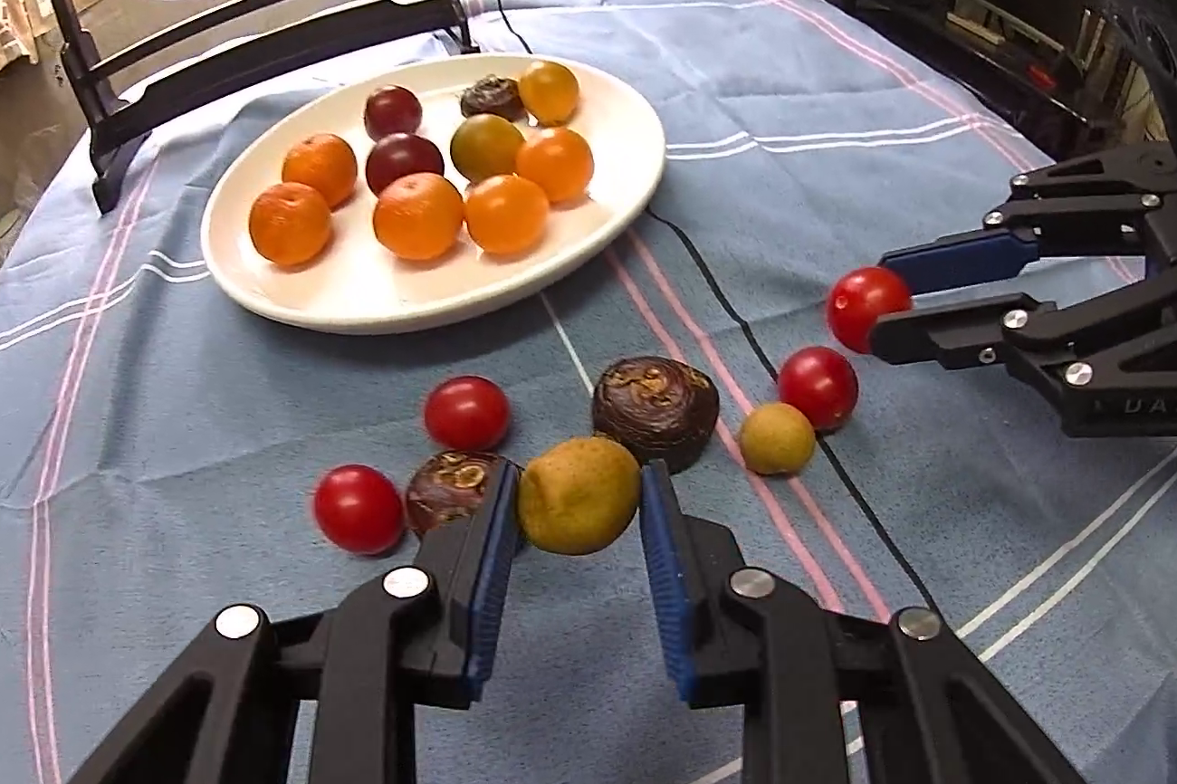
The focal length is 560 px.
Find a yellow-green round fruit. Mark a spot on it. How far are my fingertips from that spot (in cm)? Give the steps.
Where the fingertips would meet: pixel (575, 486), depth ~ 13.1 cm
Yellow-green round fruit: pixel (581, 488), depth ~ 10.9 cm
Forward = object depth - fingertip depth = 10.9 - 13.1 = -2.2 cm
Right of the fingertips ~ 0.1 cm
Down from the fingertips ~ -0.5 cm
Distance = sqrt(forward**2 + right**2 + down**2) = sqrt((-2.2)**2 + 0.1**2 + (-0.5)**2) = 2.3 cm
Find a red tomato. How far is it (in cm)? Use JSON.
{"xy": [867, 291], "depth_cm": 15.9}
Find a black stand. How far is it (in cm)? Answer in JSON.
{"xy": [430, 14], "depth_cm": 41.6}
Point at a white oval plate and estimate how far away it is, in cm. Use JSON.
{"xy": [355, 288], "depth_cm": 24.4}
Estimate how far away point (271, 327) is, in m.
0.235
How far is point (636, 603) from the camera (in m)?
0.159
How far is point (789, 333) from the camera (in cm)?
22.9
